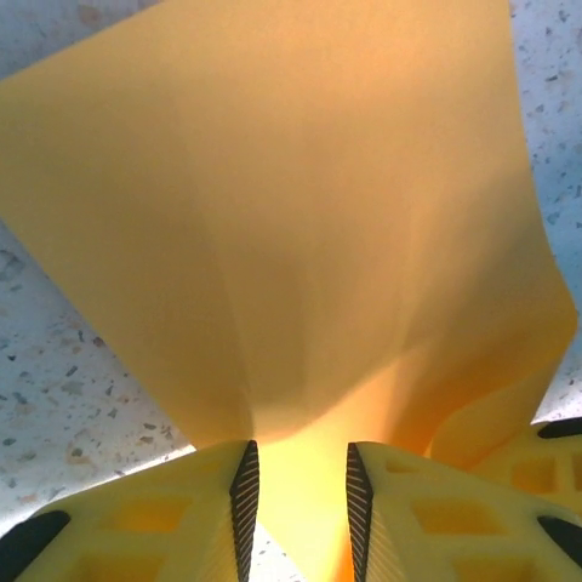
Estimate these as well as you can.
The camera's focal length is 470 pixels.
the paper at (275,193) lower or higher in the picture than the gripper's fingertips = higher
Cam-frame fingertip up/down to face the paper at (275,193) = up
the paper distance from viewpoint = 9 centimetres
